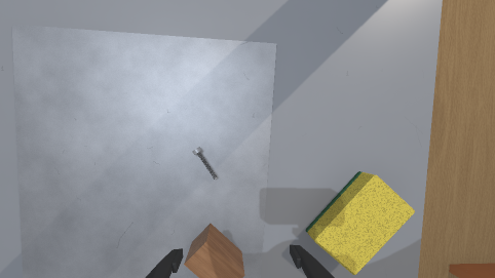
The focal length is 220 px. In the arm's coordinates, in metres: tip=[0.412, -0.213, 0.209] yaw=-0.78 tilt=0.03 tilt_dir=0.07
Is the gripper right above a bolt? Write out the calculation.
Bolt: pixel (204, 161)
Going straight down, the gripper lands at: (232, 201)
Error right in the picture ~ -0.028 m
Error up in the picture ~ 0.047 m
Picture right, in the arm's axes = (cos(yaw), sin(yaw)) = (cos(-0.78), sin(-0.78)) = (0.711, -0.703)
Picture up, in the arm's axes = (-sin(yaw), cos(yaw)) = (0.703, 0.711)
Move = error right * picture right + error up * picture up = -0.028 * (0.711, -0.703) + 0.047 * (0.703, 0.711) = (0.013, 0.053) m
Goal = tip + move = (0.412, -0.213) + (0.013, 0.053) = (0.425, -0.160) m
Length of the move = sqrt(0.013**2 + 0.053**2) = 0.055 m
Lined up (within 0.02 m)? 0.055 >= 0.02, so no
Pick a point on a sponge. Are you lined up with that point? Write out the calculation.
Sponge: pixel (359, 221)
Going straight down, the gripper lands at: (232, 201)
Error right in the picture ~ 0.126 m
Error up in the picture ~ -0.017 m
Picture right, in the arm's axes = (cos(yaw), sin(yaw)) = (cos(-0.78), sin(-0.78)) = (0.711, -0.703)
Picture up, in the arm's axes = (-sin(yaw), cos(yaw)) = (0.703, 0.711)
Move = error right * picture right + error up * picture up = 0.126 * (0.711, -0.703) + (-0.017) * (0.703, 0.711) = (0.078, -0.101) m
Goal = tip + move = (0.412, -0.213) + (0.078, -0.101) = (0.490, -0.314) m
Length of the move = sqrt(0.078**2 + (-0.101)**2) = 0.128 m
Lined up (within 0.02 m)? 0.128 >= 0.02, so no
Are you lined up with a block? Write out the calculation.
Block: pixel (216, 261)
Going straight down, the gripper lands at: (232, 201)
Error right in the picture ~ -0.018 m
Error up in the picture ~ -0.042 m
Picture right, in the arm's axes = (cos(yaw), sin(yaw)) = (cos(-0.78), sin(-0.78)) = (0.711, -0.703)
Picture up, in the arm's axes = (-sin(yaw), cos(yaw)) = (0.703, 0.711)
Move = error right * picture right + error up * picture up = -0.018 * (0.711, -0.703) + (-0.042) * (0.703, 0.711) = (-0.042, -0.017) m
Goal = tip + move = (0.412, -0.213) + (-0.042, -0.017) = (0.370, -0.230) m
Length of the move = sqrt((-0.042)**2 + (-0.017)**2) = 0.045 m
Lined up (within 0.02 m)? 0.045 >= 0.02, so no
